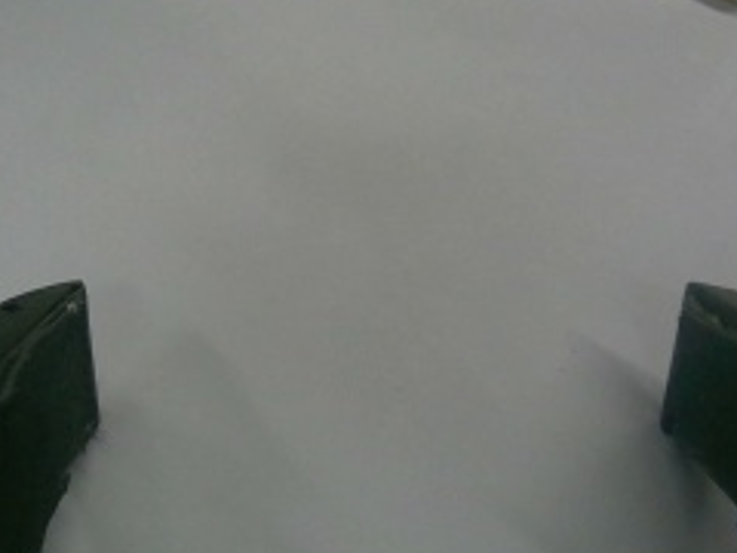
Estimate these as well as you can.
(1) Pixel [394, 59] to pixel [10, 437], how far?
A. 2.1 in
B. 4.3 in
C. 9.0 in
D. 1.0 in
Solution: B
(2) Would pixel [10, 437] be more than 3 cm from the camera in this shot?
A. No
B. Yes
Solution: B
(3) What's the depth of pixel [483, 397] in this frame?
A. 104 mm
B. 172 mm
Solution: A
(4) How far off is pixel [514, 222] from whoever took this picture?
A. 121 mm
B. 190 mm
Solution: A
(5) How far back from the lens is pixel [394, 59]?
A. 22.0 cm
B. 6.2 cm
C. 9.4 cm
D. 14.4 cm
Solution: D
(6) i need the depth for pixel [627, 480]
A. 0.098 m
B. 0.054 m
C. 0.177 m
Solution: A
